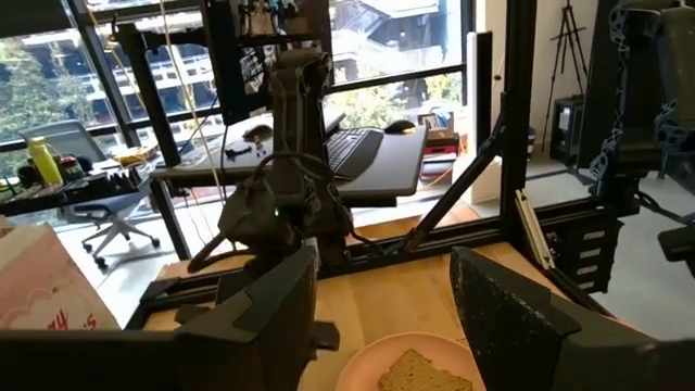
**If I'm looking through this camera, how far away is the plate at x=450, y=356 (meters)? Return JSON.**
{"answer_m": 0.457}

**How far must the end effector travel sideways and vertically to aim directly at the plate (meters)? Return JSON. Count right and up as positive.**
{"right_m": 0.119, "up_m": -0.295}

